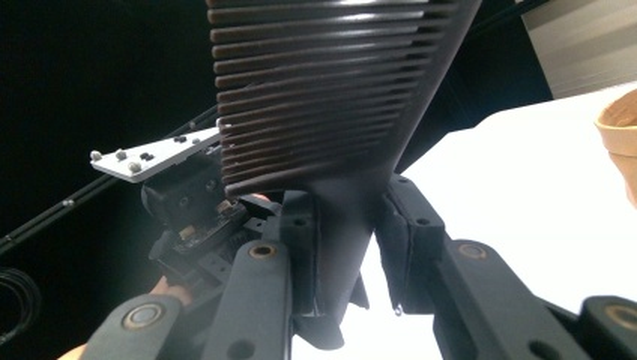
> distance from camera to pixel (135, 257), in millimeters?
Approximately 1099 mm.
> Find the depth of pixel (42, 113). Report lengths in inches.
Approximately 38.0 in.
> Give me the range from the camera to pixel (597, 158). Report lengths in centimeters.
Approximately 29.0 cm.
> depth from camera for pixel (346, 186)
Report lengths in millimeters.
Approximately 88 mm.
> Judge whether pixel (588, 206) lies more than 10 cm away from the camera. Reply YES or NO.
YES.
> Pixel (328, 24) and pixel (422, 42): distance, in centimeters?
Approximately 2.1 cm.
